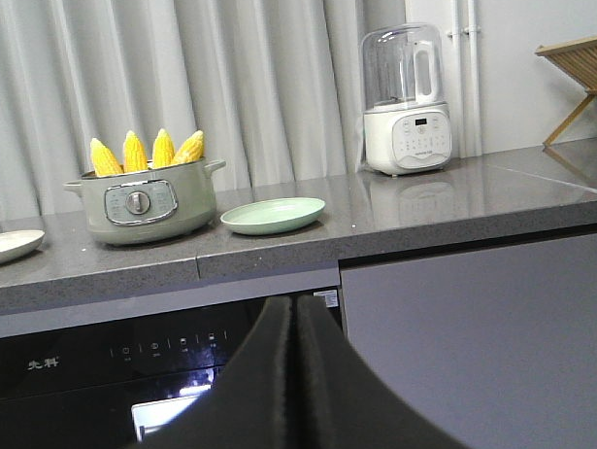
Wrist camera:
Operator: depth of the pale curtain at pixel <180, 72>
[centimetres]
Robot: 128.8 cm
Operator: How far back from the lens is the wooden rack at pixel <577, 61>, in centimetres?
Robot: 122.2 cm
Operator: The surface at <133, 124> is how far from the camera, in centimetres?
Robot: 130.6 cm
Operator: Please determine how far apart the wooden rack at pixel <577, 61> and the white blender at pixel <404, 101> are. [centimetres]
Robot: 45.1 cm
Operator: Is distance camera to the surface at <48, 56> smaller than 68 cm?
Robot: no
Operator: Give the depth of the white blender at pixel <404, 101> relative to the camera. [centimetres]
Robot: 120.5 cm
